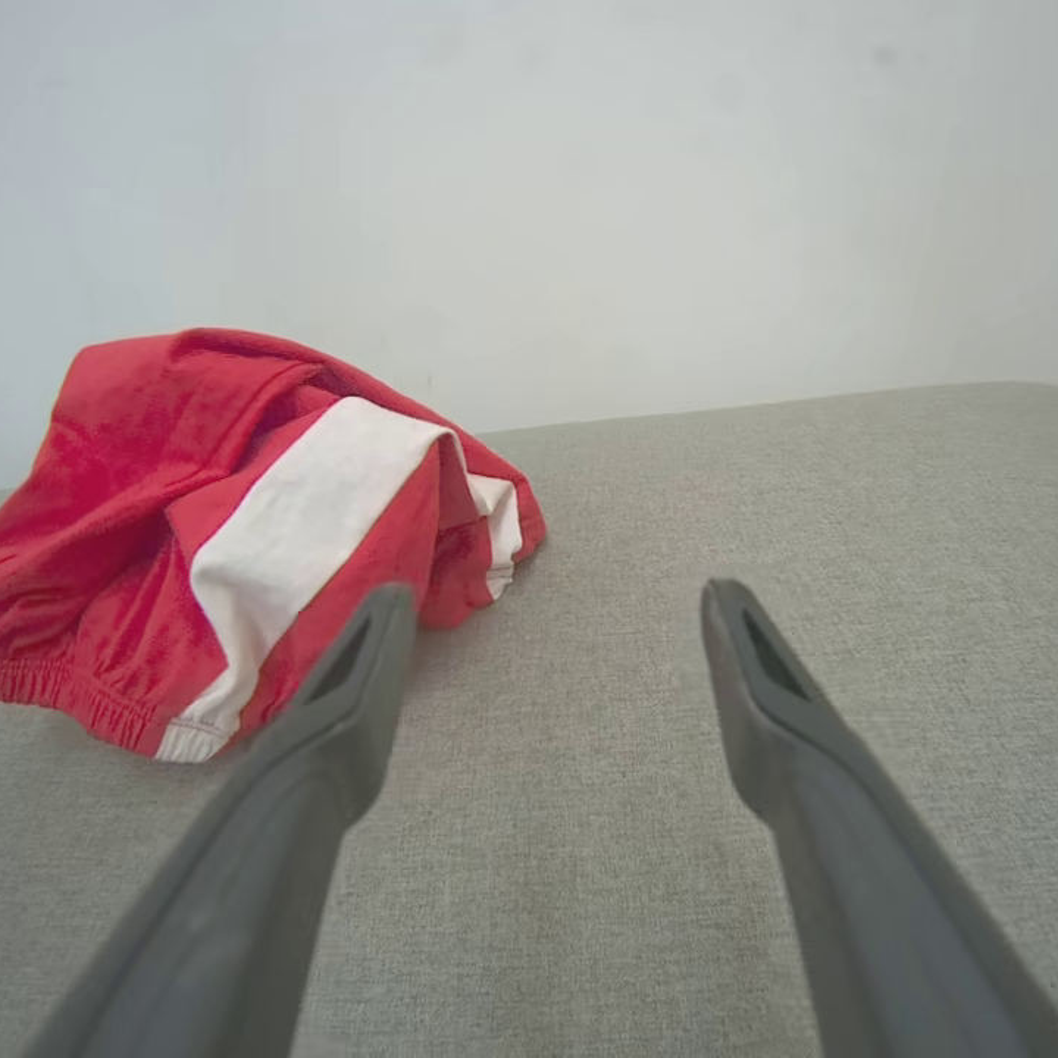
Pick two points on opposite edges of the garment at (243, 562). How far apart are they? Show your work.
Real span: about 14.9 cm
Edge pixels: (136, 752), (353, 369)
Apparent span = sqrt((353 - 136)^2 + (752 - 369)^2) = 440 px
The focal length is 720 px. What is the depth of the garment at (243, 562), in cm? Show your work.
Depth = focal length * real span / apparent span = 720 * 14.9 / 440 = 24.4 cm
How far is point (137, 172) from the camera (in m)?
0.559
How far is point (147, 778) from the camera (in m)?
0.252
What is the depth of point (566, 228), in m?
0.574
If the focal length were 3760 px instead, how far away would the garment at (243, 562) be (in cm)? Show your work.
Depth = focal length * real span / apparent span = 3760 * 14.9 / 440 = 127.3 cm
